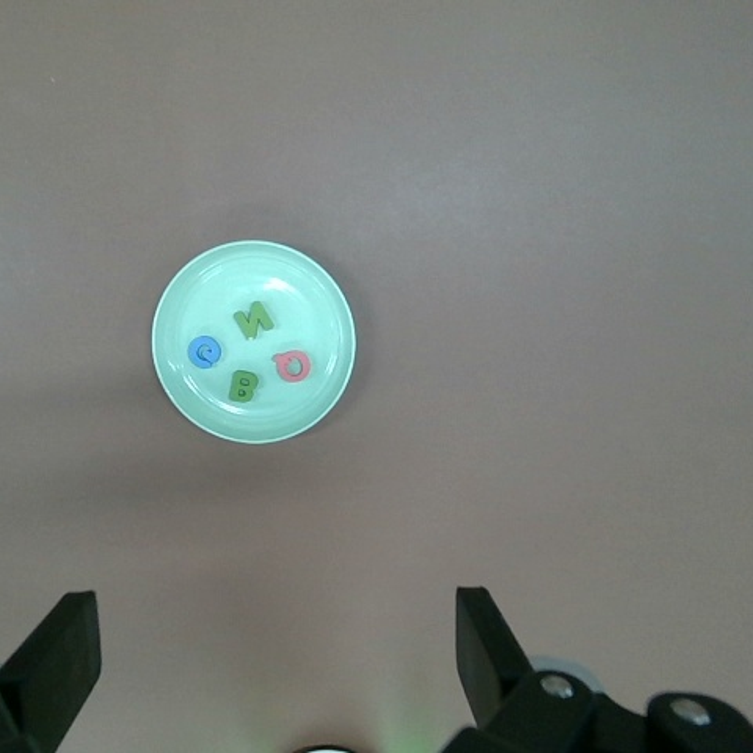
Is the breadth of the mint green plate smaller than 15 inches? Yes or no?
yes
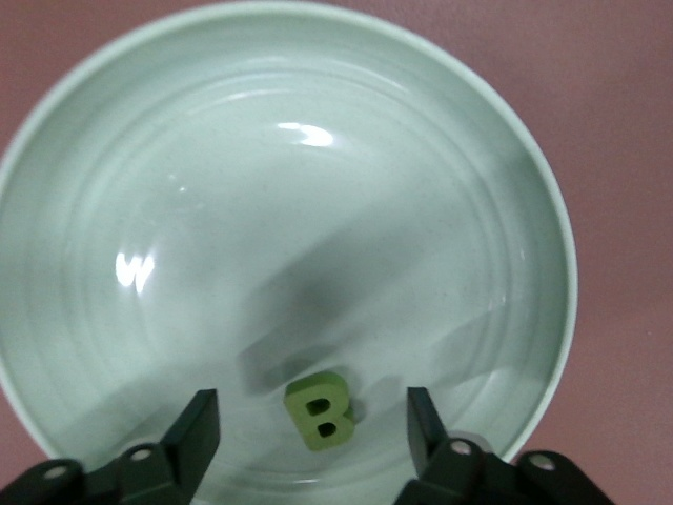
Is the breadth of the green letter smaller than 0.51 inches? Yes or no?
no
